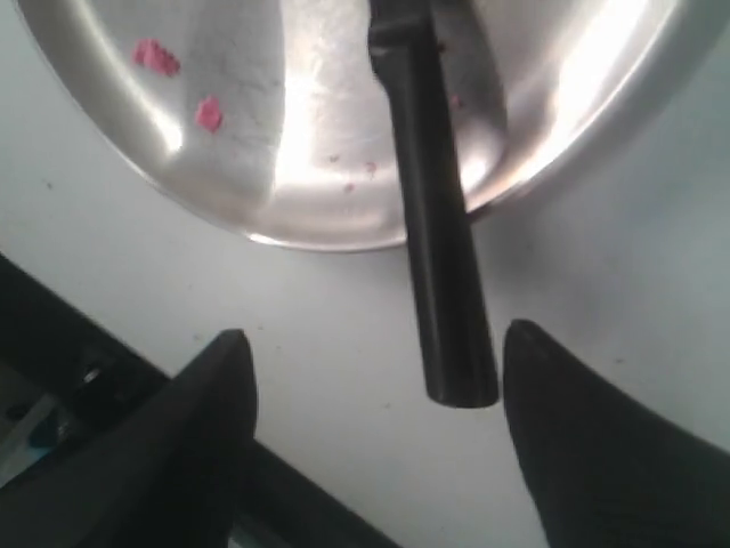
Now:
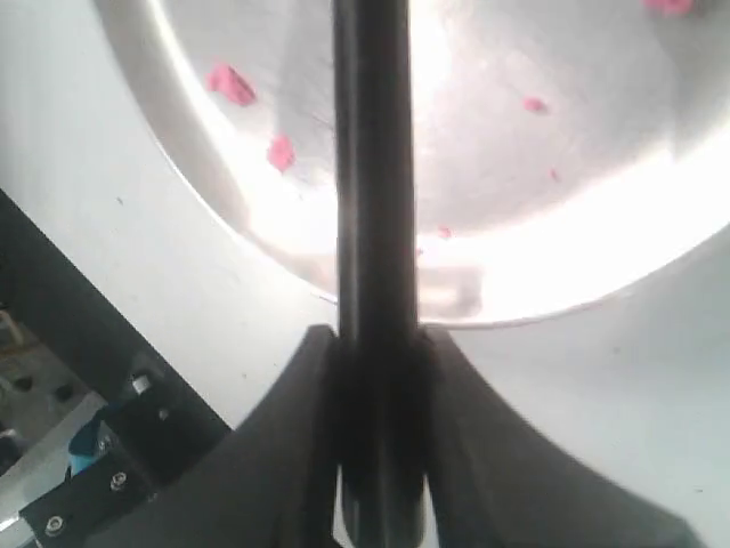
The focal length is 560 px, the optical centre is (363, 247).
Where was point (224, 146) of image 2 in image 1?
[153, 115]
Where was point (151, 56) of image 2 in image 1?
[70, 32]
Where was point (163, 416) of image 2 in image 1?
[119, 398]
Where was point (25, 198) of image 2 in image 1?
out of view
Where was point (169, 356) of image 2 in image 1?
[118, 332]
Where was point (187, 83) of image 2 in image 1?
[110, 57]
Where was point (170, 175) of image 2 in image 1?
[100, 151]
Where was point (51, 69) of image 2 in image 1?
out of view
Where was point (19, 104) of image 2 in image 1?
out of view
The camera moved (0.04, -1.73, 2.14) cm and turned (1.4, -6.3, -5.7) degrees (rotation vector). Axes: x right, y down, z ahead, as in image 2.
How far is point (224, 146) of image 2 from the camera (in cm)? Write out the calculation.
Match in image 1: (153, 115)
Lens distortion: small
Corrected for the turn = (153, 115) rotated by (-1.4, 6.3, 5.7) degrees = (234, 117)
Shift in y = 117 − 146 = -29 px
Pixels from centre = 117 − 247 = -130 px
Depth = (focal length × move down − pixels from centre × move ahead) ÷ shift = (560 × (-1.73) − (-130) × 2.14) ÷ (-29) = (-968.8 − (-278.2)) ÷ (-29) = -690.6 ÷ (-29) = 23.8 cm
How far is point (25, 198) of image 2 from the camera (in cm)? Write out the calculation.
Match in image 1: out of view, so can't triangulate
Estimated depth ≈ 38.9 cm
